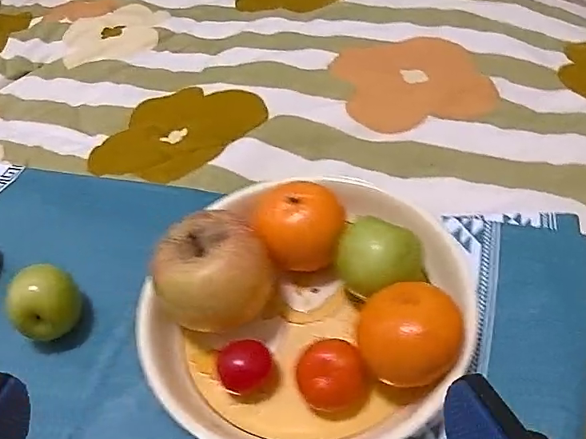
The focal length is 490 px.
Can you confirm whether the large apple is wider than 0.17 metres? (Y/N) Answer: N
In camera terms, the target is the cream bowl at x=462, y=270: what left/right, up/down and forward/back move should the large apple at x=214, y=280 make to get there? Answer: 0.145 metres right, 0.004 metres up, 0.004 metres forward
